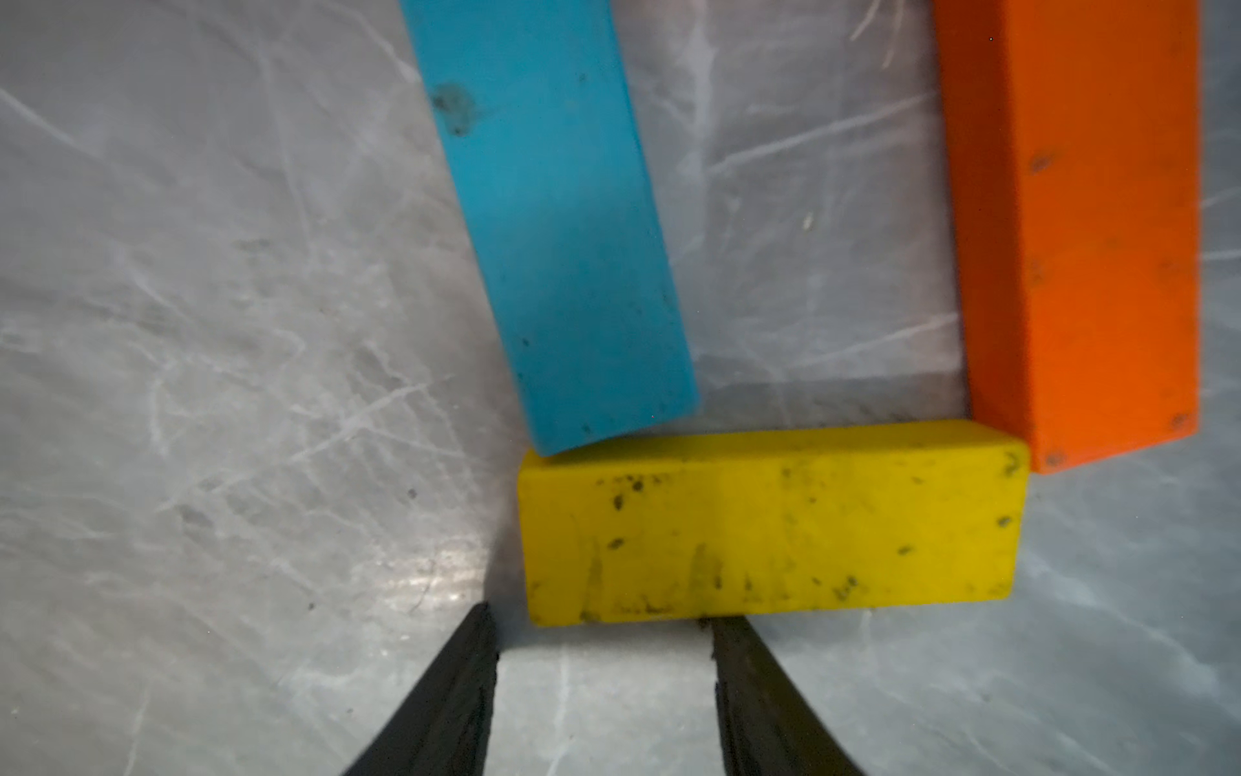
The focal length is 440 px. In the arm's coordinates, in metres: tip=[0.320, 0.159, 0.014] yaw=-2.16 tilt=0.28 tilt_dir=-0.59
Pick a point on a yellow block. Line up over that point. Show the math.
Yellow block: pixel (774, 525)
Spot straight below the gripper: (610, 617)
Offset right in the image: about 0.029 m
Offset up in the image: about 0.029 m
Image right, in the arm's axes = (cos(yaw), sin(yaw)) = (cos(-2.16), sin(-2.16)) = (-0.556, -0.831)
Image up, in the arm's axes = (-sin(yaw), cos(yaw)) = (0.831, -0.556)
Move = offset right * image right + offset up * image up = 0.029 * (-0.556, -0.831) + 0.029 * (0.831, -0.556) = (0.008, -0.040) m
New position = tip + move = (0.320, 0.159) + (0.008, -0.040) = (0.328, 0.119) m
Distance to move = sqrt(0.008^2 + (-0.040)^2) = 0.041 m
Lined up to begin with (within 0.02 m)? 0.041 >= 0.02, so no
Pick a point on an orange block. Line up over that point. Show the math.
Orange block: pixel (1074, 221)
Spot straight below the gripper: (610, 617)
Offset right in the image: about 0.075 m
Offset up in the image: about 0.079 m
Image right, in the arm's axes = (cos(yaw), sin(yaw)) = (cos(-2.16), sin(-2.16)) = (-0.556, -0.831)
Image up, in the arm's axes = (-sin(yaw), cos(yaw)) = (0.831, -0.556)
Move = offset right * image right + offset up * image up = 0.075 * (-0.556, -0.831) + 0.079 * (0.831, -0.556) = (0.024, -0.106) m
New position = tip + move = (0.320, 0.159) + (0.024, -0.106) = (0.344, 0.053) m
Distance to move = sqrt(0.024^2 + (-0.106)^2) = 0.109 m
Lined up to begin with (within 0.02 m)? 0.109 >= 0.02, so no
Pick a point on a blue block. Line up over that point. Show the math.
Blue block: pixel (557, 221)
Spot straight below the gripper: (610, 617)
Offset right in the image: about -0.009 m
Offset up in the image: about 0.077 m
Image right, in the arm's axes = (cos(yaw), sin(yaw)) = (cos(-2.16), sin(-2.16)) = (-0.556, -0.831)
Image up, in the arm's axes = (-sin(yaw), cos(yaw)) = (0.831, -0.556)
Move = offset right * image right + offset up * image up = -0.009 * (-0.556, -0.831) + 0.077 * (0.831, -0.556) = (0.069, -0.035) m
New position = tip + move = (0.320, 0.159) + (0.069, -0.035) = (0.389, 0.124) m
Distance to move = sqrt(0.069^2 + (-0.035)^2) = 0.077 m
Lined up to begin with (within 0.02 m)? 0.077 >= 0.02, so no
